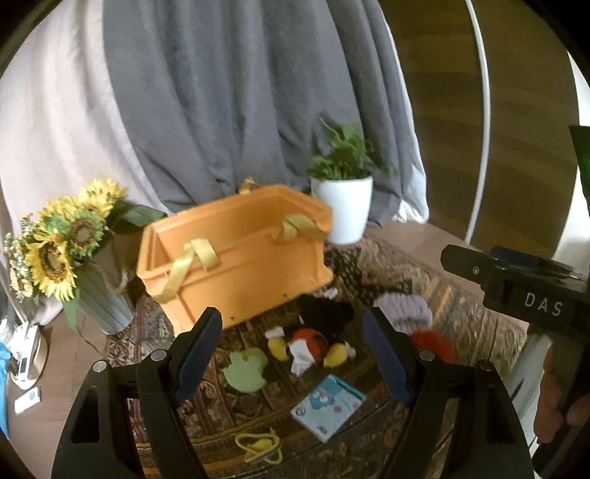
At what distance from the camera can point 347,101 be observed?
438 millimetres

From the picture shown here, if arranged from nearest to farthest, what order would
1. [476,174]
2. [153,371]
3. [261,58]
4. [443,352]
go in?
[153,371] < [443,352] < [261,58] < [476,174]

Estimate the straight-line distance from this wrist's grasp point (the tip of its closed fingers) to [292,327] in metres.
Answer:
0.168

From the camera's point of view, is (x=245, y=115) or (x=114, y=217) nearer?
(x=114, y=217)

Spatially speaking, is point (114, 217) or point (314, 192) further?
point (314, 192)

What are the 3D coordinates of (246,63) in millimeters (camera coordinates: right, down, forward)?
(-92, -372, 332)

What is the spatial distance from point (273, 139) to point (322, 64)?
0.219 metres

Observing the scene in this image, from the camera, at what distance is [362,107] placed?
447 millimetres

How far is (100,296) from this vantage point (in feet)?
0.901

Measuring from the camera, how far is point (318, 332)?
263 millimetres

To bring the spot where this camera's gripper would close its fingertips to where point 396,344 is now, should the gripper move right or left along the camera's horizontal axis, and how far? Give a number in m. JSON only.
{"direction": "right", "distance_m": 0.042}

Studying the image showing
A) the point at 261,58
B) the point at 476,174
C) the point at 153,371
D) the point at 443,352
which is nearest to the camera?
the point at 153,371

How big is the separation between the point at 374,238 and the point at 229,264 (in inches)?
14.83

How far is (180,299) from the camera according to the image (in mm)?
272

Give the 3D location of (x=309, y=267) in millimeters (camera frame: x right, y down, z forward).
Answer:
(29, 30, 379)

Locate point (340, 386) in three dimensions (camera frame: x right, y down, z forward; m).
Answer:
(0.055, 0.155, 0.220)

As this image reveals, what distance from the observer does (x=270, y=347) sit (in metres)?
0.283

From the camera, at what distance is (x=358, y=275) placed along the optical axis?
1.386 feet

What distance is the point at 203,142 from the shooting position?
16.44 inches

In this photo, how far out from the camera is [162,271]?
24.0cm

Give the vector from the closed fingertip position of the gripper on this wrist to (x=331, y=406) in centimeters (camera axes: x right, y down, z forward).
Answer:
(4.2, 13.4, 6.9)

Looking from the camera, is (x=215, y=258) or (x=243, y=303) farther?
(x=243, y=303)

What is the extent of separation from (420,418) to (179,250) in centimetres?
45.4

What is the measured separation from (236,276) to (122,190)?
0.268 metres

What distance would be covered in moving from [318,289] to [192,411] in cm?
28.5

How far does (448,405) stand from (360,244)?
39.4 cm

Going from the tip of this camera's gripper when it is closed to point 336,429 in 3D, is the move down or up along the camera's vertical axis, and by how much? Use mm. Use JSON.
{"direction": "down", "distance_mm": 152}
